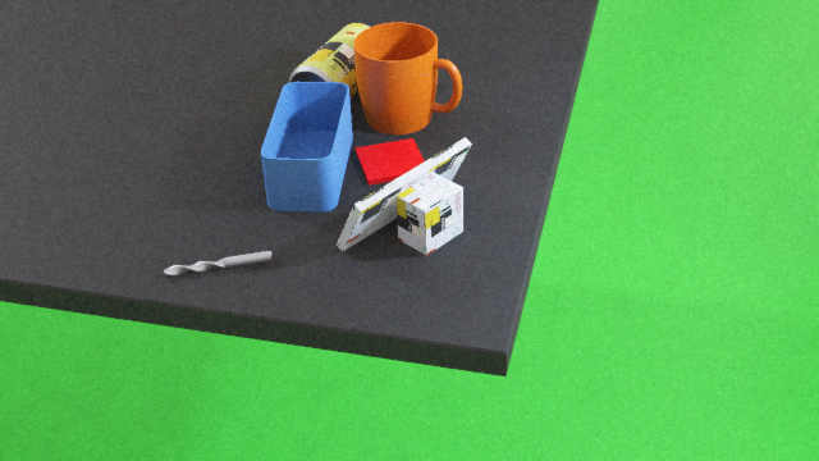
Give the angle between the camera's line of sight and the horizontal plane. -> 37 degrees
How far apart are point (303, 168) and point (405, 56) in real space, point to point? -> 24.0cm
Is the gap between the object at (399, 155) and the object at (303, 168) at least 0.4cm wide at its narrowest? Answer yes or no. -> yes
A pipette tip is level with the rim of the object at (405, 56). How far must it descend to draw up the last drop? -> 8.9cm
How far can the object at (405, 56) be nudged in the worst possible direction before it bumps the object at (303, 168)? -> 1.7cm
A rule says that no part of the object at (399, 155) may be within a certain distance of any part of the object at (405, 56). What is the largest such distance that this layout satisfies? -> 1.8cm
